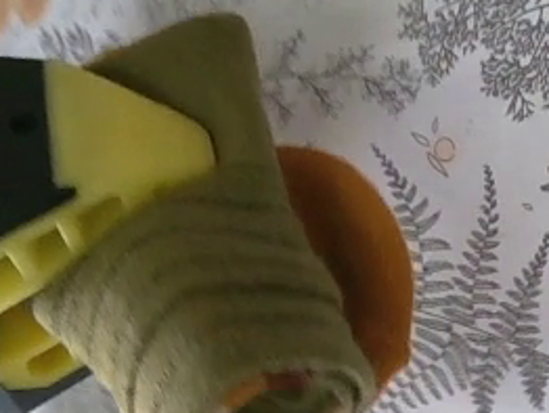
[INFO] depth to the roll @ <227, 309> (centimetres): 15.1
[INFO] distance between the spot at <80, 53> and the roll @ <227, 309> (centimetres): 26.9
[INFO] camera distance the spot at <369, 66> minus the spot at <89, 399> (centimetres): -10.9
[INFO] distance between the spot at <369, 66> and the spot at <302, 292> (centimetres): 13.1
